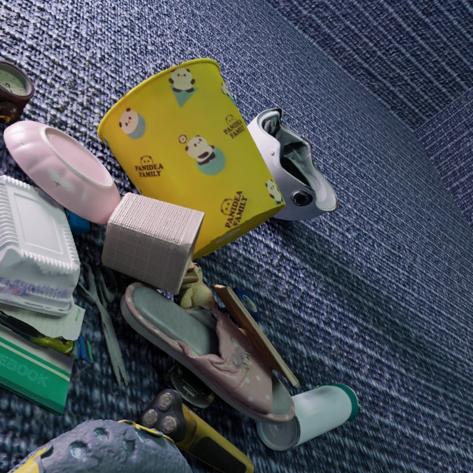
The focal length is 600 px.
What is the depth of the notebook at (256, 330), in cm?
86.2
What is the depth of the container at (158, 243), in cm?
79.2
